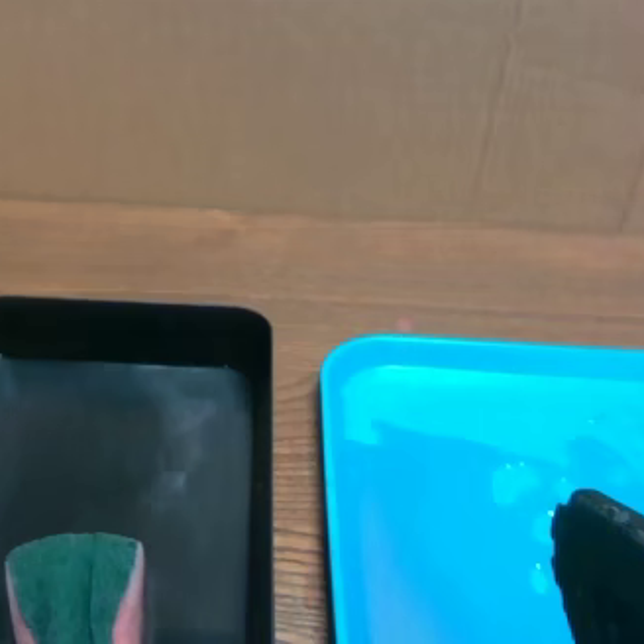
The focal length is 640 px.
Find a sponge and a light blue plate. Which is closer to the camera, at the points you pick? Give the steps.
Sponge: pixel (73, 572), depth ≈ 23.8 cm
Light blue plate: pixel (474, 427), depth ≈ 35.9 cm
Comparison: 23.8 < 35.9
Closer to the camera: sponge
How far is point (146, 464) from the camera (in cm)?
32.6
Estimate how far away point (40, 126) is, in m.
0.60
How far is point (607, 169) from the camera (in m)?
0.58
